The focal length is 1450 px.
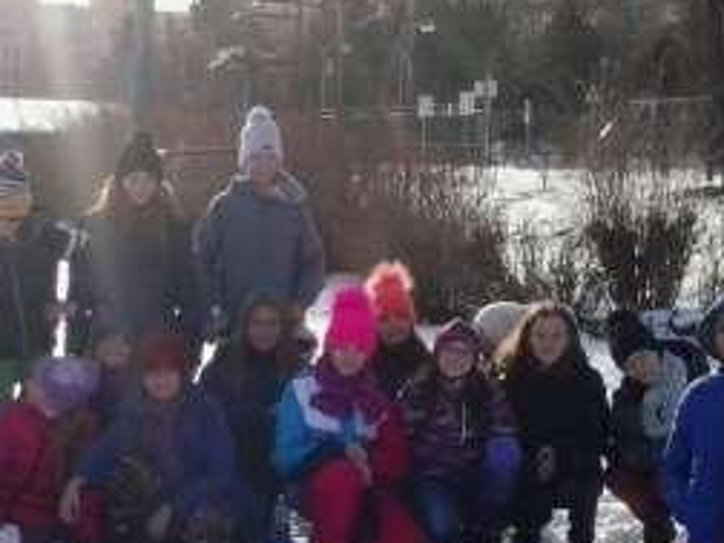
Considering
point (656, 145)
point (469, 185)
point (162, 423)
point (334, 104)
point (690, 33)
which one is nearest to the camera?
point (162, 423)

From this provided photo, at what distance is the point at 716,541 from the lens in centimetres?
487

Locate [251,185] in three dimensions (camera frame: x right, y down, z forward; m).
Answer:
(-0.50, -0.38, 6.59)

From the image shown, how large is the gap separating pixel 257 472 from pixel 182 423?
446 millimetres

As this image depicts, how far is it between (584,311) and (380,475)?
6.79m

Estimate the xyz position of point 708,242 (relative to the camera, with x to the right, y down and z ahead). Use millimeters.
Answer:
(2511, -194, 10833)

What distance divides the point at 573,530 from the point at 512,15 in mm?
48623

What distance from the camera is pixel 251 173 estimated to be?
661 centimetres

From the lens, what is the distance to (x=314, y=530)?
5536 mm

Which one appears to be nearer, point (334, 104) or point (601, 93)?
point (601, 93)

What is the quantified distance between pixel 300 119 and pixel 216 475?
35.5 ft

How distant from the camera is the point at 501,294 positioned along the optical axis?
12.9m

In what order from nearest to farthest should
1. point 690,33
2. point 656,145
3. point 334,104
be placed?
point 656,145 < point 334,104 < point 690,33

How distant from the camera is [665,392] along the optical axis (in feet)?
19.8

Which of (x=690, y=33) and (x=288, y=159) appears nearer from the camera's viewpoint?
(x=288, y=159)

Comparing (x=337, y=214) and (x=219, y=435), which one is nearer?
(x=219, y=435)

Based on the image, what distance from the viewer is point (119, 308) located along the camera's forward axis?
625 cm

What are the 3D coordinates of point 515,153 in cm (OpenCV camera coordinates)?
(342, -260, 3329)

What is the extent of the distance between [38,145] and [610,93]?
12.6 metres

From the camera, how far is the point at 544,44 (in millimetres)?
47135

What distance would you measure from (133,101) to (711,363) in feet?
28.1

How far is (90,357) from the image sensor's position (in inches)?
235

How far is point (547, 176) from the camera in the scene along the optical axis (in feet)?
48.4
